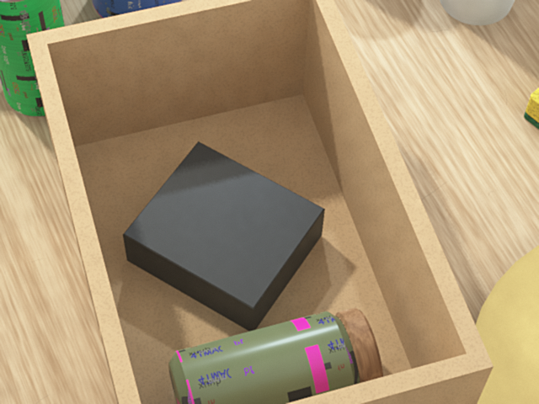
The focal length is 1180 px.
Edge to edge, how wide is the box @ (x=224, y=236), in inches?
Probably around 4.2 in.
